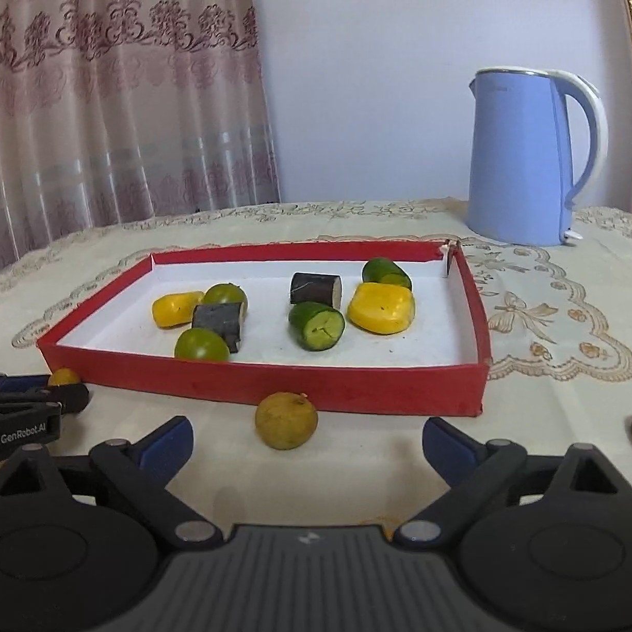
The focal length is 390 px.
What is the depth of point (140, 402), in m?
0.231
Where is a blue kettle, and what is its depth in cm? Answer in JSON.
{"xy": [521, 189], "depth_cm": 40.7}
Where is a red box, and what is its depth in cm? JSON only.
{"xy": [432, 369], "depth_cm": 18.1}
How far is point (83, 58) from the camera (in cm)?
77.3
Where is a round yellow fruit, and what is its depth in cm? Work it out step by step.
Pixel: (286, 418)
Edge pixels: (255, 420), (317, 420)
Size in the image = 317 - 255 = 62 px
Physical size ≈ 3.1 cm
Distance = focal length * physical size / size in the image = 390 * 3.1 / 62 = 19.5 cm
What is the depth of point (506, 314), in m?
0.281
